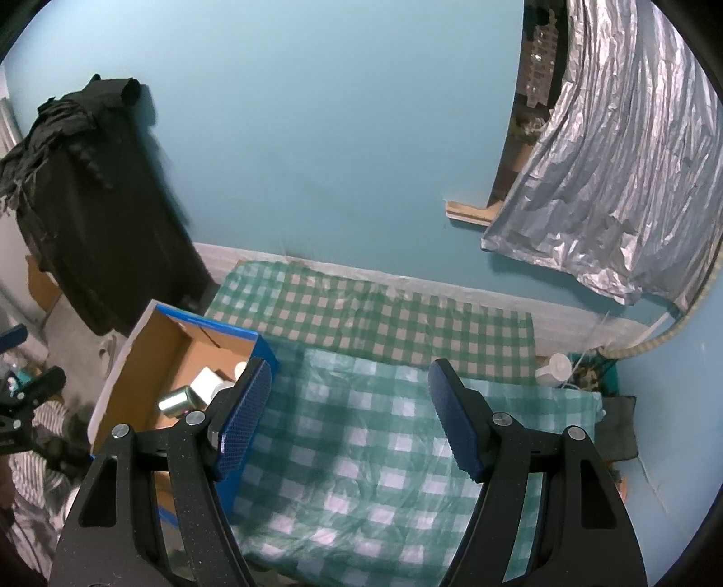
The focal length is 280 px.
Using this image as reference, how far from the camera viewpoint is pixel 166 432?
0.221ft

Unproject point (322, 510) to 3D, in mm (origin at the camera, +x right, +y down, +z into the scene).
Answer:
(-39, 314, 310)

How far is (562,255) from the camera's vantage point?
1.871ft

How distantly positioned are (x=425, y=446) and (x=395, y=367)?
0.139m

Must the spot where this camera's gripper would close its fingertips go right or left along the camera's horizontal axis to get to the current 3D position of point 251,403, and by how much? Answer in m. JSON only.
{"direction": "left", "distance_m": 0.036}

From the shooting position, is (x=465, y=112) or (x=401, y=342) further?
(x=401, y=342)

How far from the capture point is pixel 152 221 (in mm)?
841

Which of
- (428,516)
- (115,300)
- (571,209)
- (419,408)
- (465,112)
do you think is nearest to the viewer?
(428,516)

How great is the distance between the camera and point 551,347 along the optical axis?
0.968 metres

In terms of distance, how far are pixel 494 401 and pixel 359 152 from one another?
1.964 ft

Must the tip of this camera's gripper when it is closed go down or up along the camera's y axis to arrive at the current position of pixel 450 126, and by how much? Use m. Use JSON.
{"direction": "up", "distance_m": 0.389}

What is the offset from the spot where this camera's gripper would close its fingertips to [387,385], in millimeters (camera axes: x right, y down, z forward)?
(58, 113, 297)

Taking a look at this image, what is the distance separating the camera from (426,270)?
2.845 feet

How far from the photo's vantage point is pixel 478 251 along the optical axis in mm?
740

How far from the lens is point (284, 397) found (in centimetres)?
42.1

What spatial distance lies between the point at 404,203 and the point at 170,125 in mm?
769

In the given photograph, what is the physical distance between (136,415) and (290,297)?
67.1cm

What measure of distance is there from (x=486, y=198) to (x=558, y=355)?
0.721 metres

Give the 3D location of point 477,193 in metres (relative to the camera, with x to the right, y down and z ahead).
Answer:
(0.311, -0.240, 0.600)

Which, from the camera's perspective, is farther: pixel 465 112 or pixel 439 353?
pixel 439 353

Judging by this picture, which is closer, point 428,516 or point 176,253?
point 428,516

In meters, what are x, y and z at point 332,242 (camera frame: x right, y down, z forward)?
(-0.055, -0.159, 0.889)

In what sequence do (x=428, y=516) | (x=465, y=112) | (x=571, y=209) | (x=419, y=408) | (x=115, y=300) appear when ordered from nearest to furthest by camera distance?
(x=428, y=516) < (x=419, y=408) < (x=465, y=112) < (x=571, y=209) < (x=115, y=300)

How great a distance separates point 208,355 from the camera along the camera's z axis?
18.38 inches

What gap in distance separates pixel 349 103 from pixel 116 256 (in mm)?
879

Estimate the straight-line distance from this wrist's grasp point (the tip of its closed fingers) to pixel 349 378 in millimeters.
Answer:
326

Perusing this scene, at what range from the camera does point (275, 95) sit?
0.520 m
